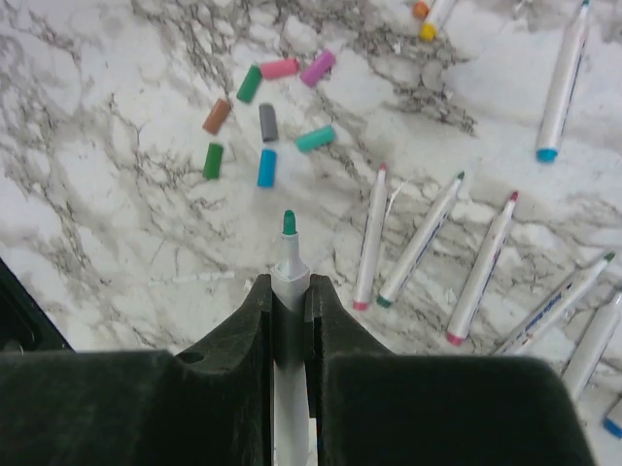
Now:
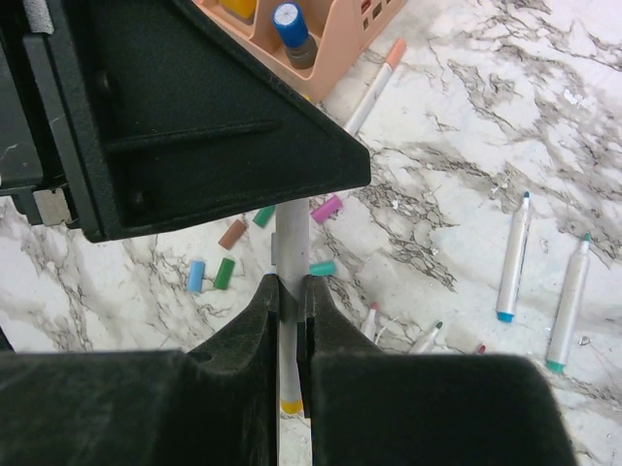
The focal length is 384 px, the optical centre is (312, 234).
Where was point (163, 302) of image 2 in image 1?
[154, 204]
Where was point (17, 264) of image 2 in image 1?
[3, 192]
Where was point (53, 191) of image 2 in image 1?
moved
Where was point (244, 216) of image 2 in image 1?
[227, 95]
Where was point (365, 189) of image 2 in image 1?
[361, 38]
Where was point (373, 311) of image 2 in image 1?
[382, 172]
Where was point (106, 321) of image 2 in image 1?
[100, 234]
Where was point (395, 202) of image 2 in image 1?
[396, 46]
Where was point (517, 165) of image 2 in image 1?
out of view
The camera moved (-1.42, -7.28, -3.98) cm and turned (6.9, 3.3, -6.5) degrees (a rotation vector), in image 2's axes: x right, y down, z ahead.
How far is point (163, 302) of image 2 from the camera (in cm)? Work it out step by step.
Same point in image 1: (154, 204)
Lens distortion: small
Corrected for the turn = (154, 204) rotated by (-6.9, -3.3, 6.5) degrees = (130, 231)
Parallax in y = 231 − 302 = -71 px
Pixels from centre = 231 − 234 = -3 px
Depth = (focal length × move down − pixels from centre × move ahead) / parallax = (384 × (-7.28) − (-3) × (-3.98)) / (-71) = (-2795.52 − 11.94) / (-71) = -2807.46 / (-71) = 39.5 cm
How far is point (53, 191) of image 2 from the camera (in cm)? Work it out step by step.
Same point in image 1: it moved, so can't triangulate
Depth ≈ 9.4 cm
